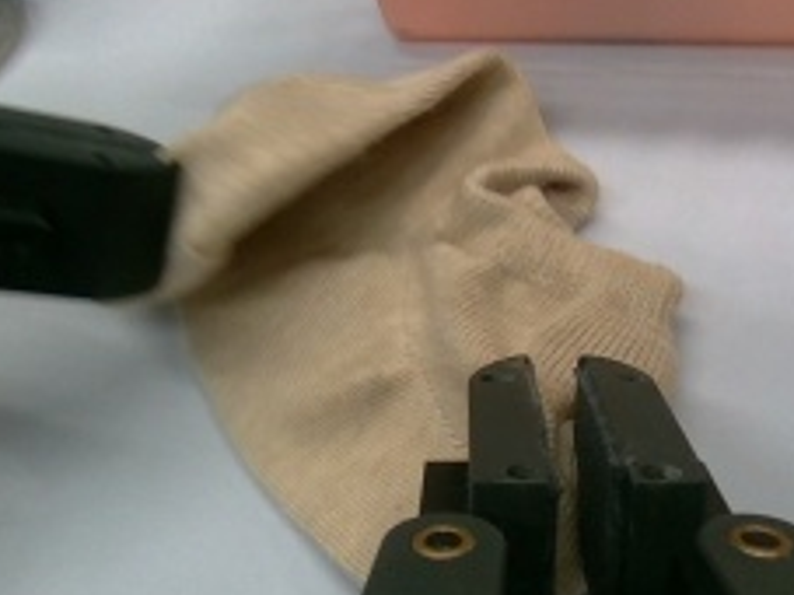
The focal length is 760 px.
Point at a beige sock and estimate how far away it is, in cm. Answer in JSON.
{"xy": [379, 267], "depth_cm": 12.8}
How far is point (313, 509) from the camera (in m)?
0.105
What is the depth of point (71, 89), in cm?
20.9
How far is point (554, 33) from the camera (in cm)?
17.7
